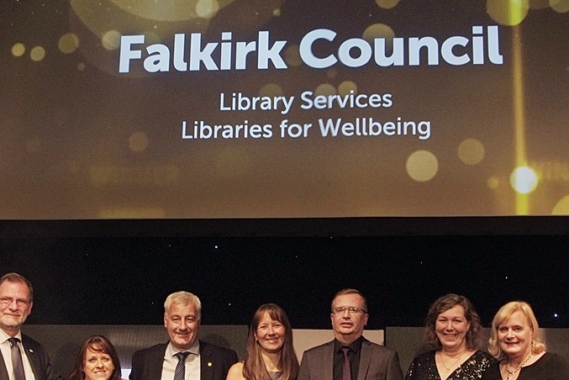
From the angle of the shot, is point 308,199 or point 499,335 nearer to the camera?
point 499,335

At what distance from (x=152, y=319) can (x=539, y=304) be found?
1.97 metres

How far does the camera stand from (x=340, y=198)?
406cm

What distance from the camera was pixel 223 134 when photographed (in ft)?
13.7

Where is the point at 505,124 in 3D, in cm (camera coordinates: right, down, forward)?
(99, -30, 405)

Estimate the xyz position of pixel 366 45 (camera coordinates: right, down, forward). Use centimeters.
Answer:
(38, -68, 423)

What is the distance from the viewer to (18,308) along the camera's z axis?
363 cm

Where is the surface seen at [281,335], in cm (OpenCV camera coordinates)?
(-1, 59, 362)

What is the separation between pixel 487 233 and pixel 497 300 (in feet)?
1.76

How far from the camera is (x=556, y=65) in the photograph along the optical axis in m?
4.10

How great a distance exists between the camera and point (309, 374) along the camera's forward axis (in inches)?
140

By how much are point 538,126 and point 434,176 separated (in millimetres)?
509

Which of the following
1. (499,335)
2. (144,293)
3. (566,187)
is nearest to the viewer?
(499,335)

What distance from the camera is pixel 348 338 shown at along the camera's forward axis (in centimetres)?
359

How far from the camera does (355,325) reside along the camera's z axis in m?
3.58

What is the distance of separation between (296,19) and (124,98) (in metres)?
0.90

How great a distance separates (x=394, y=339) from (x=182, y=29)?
1.83 m

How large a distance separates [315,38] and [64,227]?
1.49 m

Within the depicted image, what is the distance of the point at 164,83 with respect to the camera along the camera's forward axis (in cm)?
427

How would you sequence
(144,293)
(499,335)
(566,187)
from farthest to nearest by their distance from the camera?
(144,293) → (566,187) → (499,335)

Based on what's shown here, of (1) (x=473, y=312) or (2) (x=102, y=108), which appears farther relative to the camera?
(2) (x=102, y=108)

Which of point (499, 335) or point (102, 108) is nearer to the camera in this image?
point (499, 335)

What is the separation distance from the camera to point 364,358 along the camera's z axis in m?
3.56
